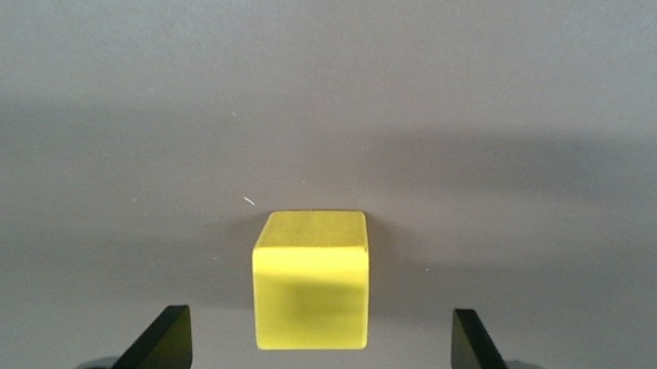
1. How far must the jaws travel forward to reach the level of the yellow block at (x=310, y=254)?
1.1 inches
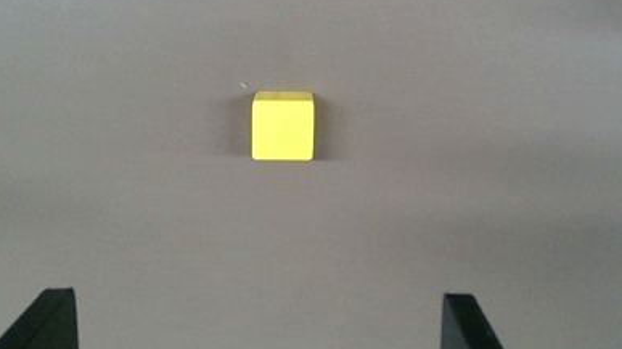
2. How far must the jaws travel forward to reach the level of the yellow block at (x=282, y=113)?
13.4 inches
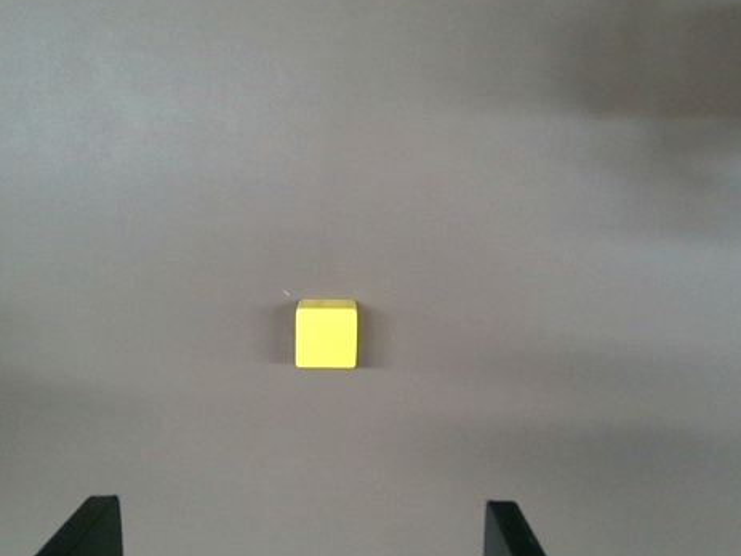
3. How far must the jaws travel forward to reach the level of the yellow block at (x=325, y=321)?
13.4 inches
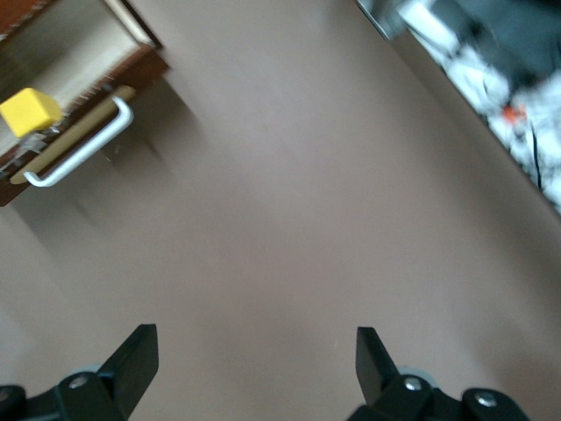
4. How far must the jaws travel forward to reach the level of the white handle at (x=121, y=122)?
12.2 inches
